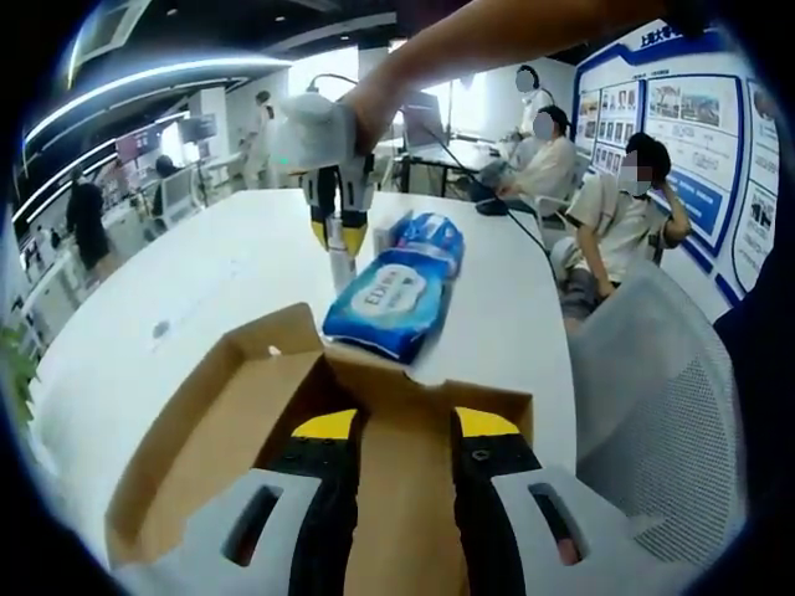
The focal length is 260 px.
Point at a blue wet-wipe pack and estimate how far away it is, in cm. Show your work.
Location: (390, 307)
Edges: (350, 285), (441, 317)
Apparent size = √((441 - 350)² + (317 - 285)²) = 96 px
Real size ≈ 12.1 cm
Distance = focal length · real size / apparent size = 260 · 12.1 / 96 = 32.8 cm
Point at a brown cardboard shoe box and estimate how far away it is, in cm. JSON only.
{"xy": [227, 422], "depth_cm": 16.0}
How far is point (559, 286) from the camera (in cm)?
91.3
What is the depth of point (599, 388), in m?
0.22
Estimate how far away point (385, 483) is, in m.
0.18
